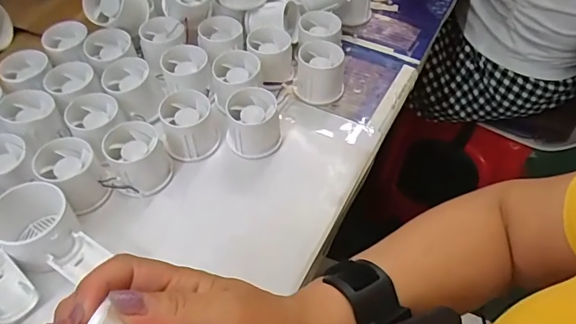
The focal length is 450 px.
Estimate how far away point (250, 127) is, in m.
0.434
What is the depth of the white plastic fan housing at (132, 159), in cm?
43.0
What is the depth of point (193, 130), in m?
0.431
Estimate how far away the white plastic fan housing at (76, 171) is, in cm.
41.7
